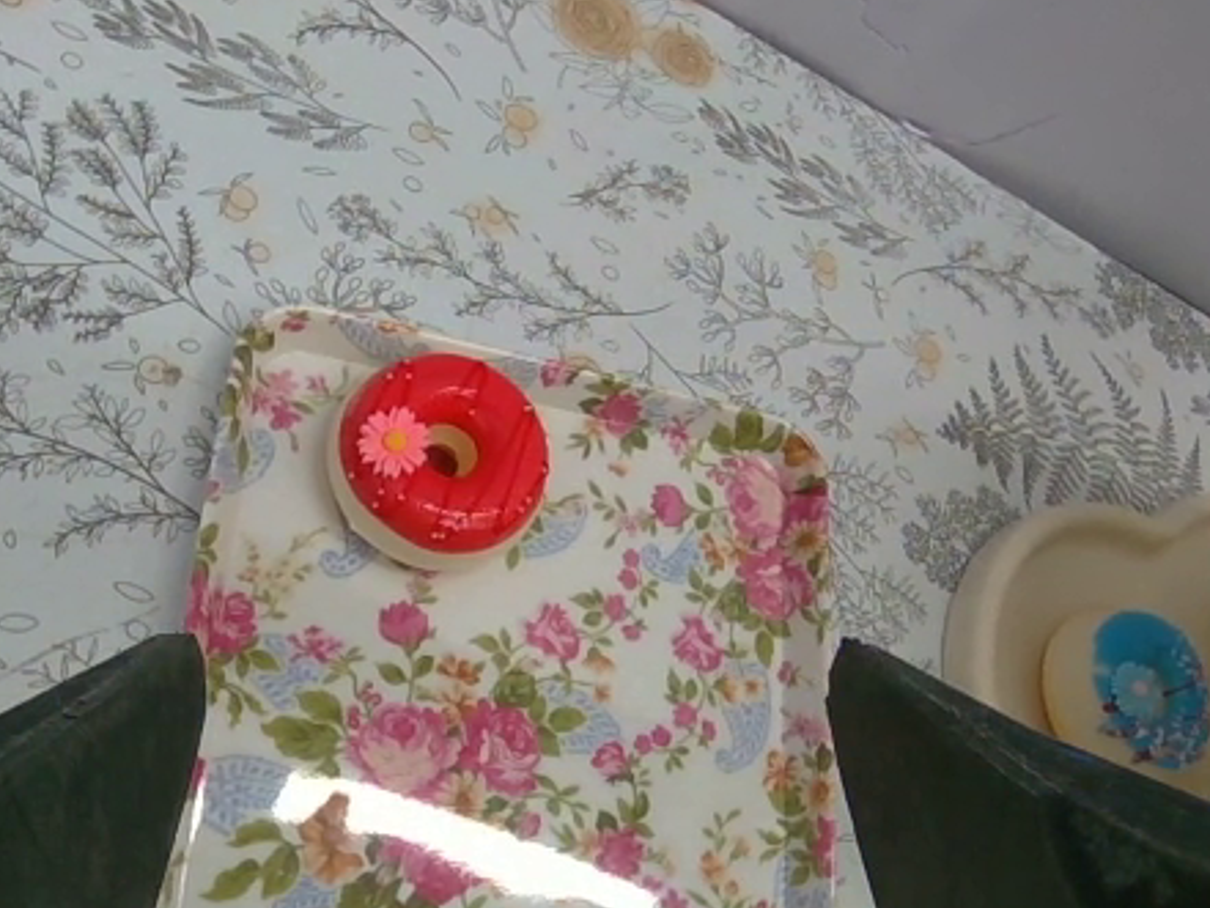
Relative to the camera, the red donut at (x=443, y=445) sits at a depth of 326 millimetres.
From the image, the width of the red donut at (x=443, y=445) is estimated at 66 millimetres.
